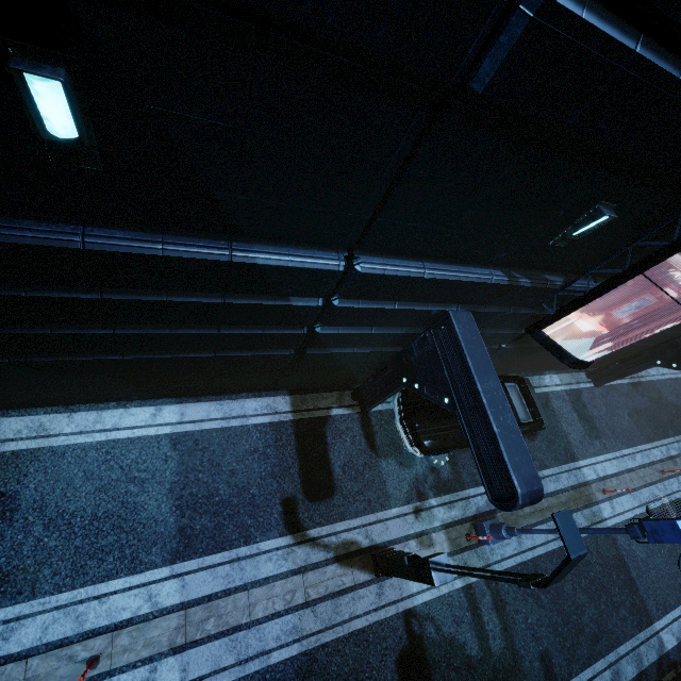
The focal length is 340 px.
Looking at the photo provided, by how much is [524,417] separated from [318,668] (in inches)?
330

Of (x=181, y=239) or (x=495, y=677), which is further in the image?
(x=495, y=677)

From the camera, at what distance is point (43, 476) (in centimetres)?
711

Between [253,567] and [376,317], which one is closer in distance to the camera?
[376,317]

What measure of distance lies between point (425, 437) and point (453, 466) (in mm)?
2577

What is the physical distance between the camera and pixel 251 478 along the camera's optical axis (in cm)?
855

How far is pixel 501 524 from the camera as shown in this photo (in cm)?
952

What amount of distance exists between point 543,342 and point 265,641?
8858 mm

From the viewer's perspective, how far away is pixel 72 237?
3553 millimetres

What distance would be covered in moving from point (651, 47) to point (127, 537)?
1069cm

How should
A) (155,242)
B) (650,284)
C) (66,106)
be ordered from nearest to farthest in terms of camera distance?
(66,106), (155,242), (650,284)

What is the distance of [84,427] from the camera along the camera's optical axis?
7.76m

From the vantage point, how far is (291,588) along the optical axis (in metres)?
7.79

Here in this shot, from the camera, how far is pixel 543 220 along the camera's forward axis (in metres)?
5.13

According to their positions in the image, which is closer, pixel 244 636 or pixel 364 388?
pixel 244 636

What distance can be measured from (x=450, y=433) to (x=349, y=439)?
287 cm

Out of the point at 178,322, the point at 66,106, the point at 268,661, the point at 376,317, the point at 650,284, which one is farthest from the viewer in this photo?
the point at 650,284

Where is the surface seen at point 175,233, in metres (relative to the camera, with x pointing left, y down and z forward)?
(1.95, -1.26, 4.02)

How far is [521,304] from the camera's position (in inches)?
286

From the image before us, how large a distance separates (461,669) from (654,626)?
302 inches

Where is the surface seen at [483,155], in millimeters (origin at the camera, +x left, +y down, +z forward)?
(-1612, -2080, 3836)

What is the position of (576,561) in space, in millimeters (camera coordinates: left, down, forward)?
(-3072, 2877, 4438)

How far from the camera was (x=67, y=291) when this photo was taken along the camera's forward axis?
13.8 feet
